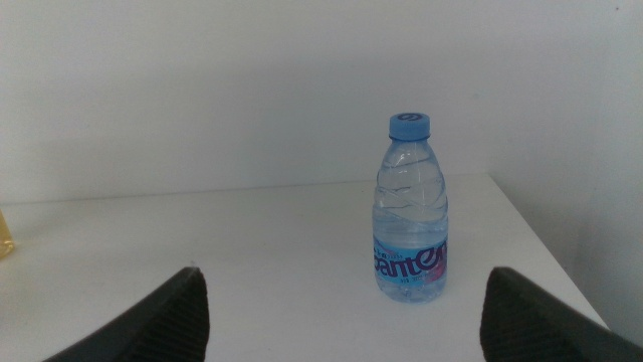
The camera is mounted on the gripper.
Of the spot at pixel (311,337) and the spot at pixel (305,25), the one farther from the camera is the spot at pixel (305,25).
The camera sees the spot at pixel (224,266) at a depth of 48.2 cm.
The spot at pixel (443,35) lies at a distance from the spot at pixel (299,223) of about 29.8 cm.
